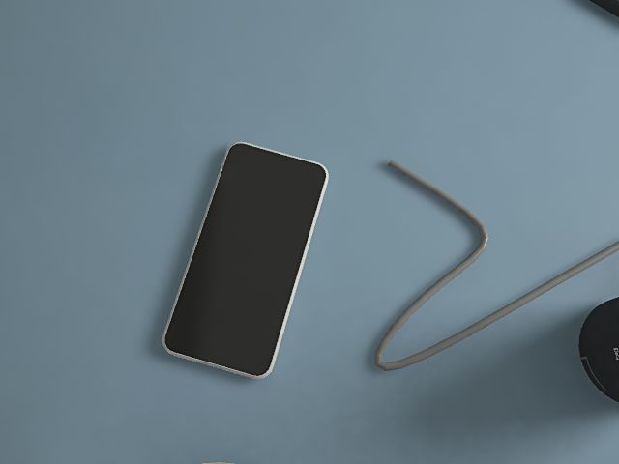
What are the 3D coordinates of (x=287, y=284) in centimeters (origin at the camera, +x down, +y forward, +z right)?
(3.6, 44.0, -1.5)

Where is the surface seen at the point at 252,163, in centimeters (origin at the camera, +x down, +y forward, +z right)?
(-4.9, 46.3, -4.1)

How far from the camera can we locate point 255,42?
498 millimetres

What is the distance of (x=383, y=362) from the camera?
43.2cm

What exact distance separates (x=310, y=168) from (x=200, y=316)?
13.1 centimetres

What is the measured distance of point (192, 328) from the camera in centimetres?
43.0

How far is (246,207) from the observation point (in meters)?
0.454

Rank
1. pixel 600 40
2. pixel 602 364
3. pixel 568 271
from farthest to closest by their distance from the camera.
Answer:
pixel 600 40
pixel 568 271
pixel 602 364

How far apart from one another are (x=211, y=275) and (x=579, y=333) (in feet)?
0.845

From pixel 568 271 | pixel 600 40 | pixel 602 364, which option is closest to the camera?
pixel 602 364

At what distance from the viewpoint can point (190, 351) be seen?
1.398 ft

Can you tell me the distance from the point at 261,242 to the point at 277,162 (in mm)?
60

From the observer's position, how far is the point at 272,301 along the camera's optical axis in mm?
437

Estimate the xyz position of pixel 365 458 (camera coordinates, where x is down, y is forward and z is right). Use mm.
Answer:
(149, 420, 36)

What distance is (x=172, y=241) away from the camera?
1.490 feet

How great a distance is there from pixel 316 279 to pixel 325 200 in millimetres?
59

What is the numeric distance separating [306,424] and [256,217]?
0.146m

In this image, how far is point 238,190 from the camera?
17.99 inches

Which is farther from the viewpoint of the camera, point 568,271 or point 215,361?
point 568,271

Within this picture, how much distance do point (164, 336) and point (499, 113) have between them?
29.7 centimetres

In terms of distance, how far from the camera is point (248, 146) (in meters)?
0.466

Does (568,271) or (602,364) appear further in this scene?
(568,271)
